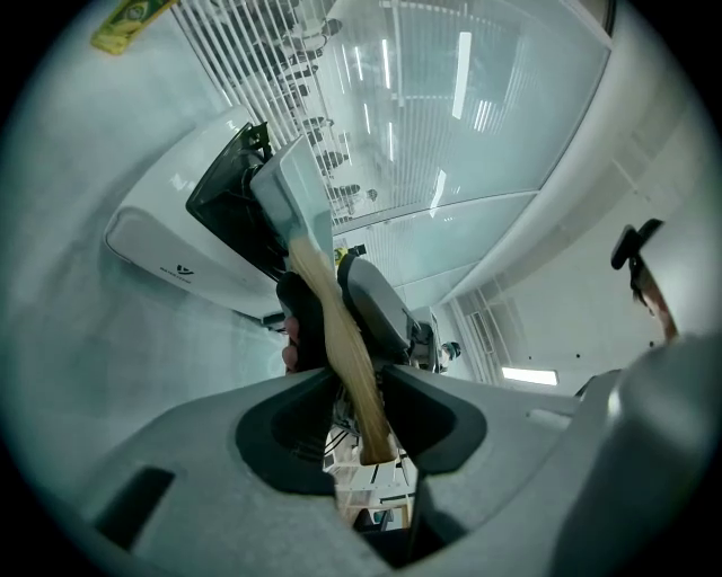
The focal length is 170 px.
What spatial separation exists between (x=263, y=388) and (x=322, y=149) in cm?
65.7

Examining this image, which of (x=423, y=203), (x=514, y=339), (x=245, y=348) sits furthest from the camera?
(x=514, y=339)

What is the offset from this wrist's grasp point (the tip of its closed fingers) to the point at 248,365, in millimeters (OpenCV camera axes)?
(-146, 44, 63)

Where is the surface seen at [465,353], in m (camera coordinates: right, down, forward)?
(2.058, 1.371, 2.996)

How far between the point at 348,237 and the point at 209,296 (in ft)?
2.669

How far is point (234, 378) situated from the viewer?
0.144m

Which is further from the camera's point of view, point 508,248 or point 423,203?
point 508,248

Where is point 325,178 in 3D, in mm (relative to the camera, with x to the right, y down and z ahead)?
(-143, -409, 580)

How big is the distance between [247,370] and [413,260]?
4.399ft

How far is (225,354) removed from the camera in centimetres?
14.4

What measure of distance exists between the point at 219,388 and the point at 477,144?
40.03 inches

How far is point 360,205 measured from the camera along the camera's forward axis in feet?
2.449

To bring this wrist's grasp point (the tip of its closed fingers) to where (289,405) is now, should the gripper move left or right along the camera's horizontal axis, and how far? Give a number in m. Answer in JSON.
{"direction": "left", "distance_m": 0.041}

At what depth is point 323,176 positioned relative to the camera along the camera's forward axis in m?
0.570

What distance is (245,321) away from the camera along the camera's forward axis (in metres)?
0.194

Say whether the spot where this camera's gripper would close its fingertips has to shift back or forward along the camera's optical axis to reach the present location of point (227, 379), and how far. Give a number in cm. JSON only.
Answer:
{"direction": "forward", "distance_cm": 2.4}

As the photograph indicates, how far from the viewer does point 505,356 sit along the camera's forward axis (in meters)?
2.326

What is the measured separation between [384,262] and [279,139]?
0.992 meters

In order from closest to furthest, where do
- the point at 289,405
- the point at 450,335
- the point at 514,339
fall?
the point at 289,405
the point at 514,339
the point at 450,335

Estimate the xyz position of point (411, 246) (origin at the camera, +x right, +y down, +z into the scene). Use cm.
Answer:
(33.2, -27.1, 113.4)

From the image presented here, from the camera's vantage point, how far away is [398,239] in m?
1.031

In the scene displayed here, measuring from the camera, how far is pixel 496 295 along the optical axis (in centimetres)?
253.5

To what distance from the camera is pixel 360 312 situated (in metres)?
0.097

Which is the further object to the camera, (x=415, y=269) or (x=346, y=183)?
(x=415, y=269)

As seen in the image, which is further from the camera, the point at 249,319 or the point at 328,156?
the point at 328,156

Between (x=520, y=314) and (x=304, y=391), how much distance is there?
128.69 inches

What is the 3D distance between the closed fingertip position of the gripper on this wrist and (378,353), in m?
0.009
